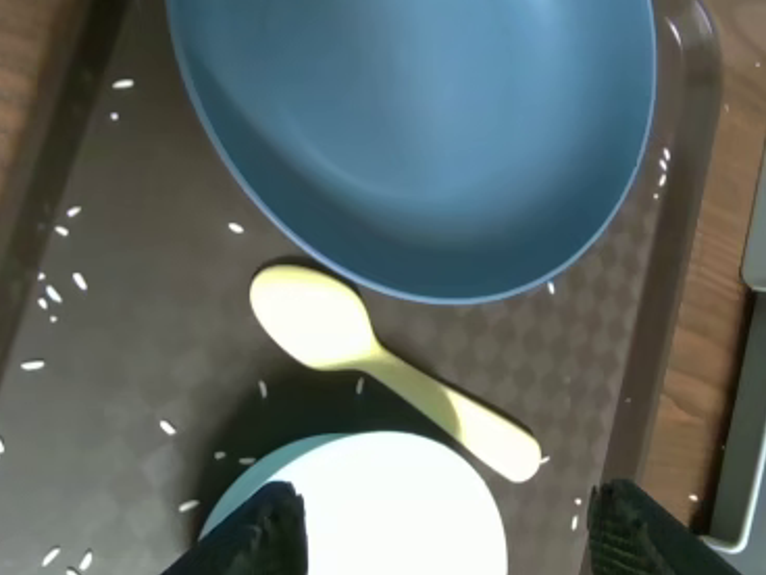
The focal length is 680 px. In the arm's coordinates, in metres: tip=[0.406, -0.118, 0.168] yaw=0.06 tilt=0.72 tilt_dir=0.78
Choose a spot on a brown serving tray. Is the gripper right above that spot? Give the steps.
Brown serving tray: pixel (152, 346)
Spot straight below the gripper: (173, 365)
Offset right in the image ~ -0.007 m
Offset up in the image ~ 0.006 m
Image right, in the arm's axes = (cos(yaw), sin(yaw)) = (cos(0.06), sin(0.06)) = (0.998, 0.060)
Image up, in the arm's axes = (-sin(yaw), cos(yaw)) = (-0.060, 0.998)
Move = offset right * image right + offset up * image up = -0.007 * (0.998, 0.060) + 0.006 * (-0.060, 0.998) = (-0.007, 0.006) m
Target = tip + move = (0.406, -0.118) + (-0.007, 0.006) = (0.399, -0.112) m
Length of the move = sqrt((-0.007)**2 + 0.006**2) = 0.009 m
Lined up (within 0.02 m)? 0.009 < 0.02, so yes
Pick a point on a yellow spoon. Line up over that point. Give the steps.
Yellow spoon: pixel (309, 309)
Spot straight below the gripper: (173, 365)
Offset right in the image ~ 0.047 m
Offset up in the image ~ 0.019 m
Image right, in the arm's axes = (cos(yaw), sin(yaw)) = (cos(0.06), sin(0.06)) = (0.998, 0.060)
Image up, in the arm's axes = (-sin(yaw), cos(yaw)) = (-0.060, 0.998)
Move = offset right * image right + offset up * image up = 0.047 * (0.998, 0.060) + 0.019 * (-0.060, 0.998) = (0.046, 0.022) m
Target = tip + move = (0.406, -0.118) + (0.046, 0.022) = (0.452, -0.096) m
Length of the move = sqrt(0.046**2 + 0.022**2) = 0.051 m
Lined up already (within 0.02 m)? 0.051 >= 0.02, so no
